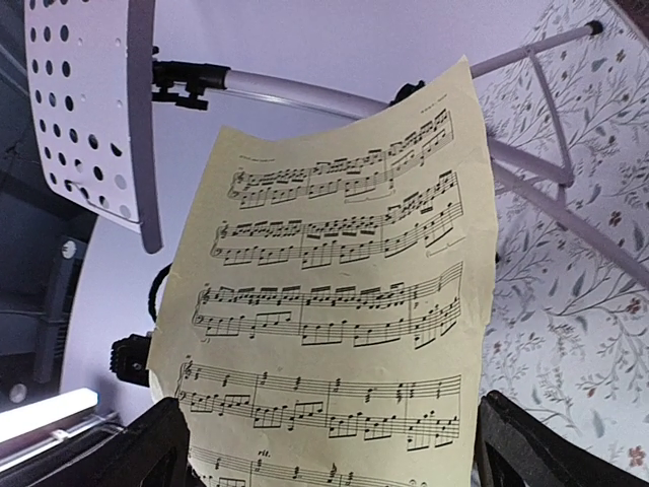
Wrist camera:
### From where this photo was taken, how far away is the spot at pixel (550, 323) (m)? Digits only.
0.343

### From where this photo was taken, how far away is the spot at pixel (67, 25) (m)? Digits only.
0.245

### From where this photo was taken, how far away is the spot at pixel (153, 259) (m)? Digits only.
0.848

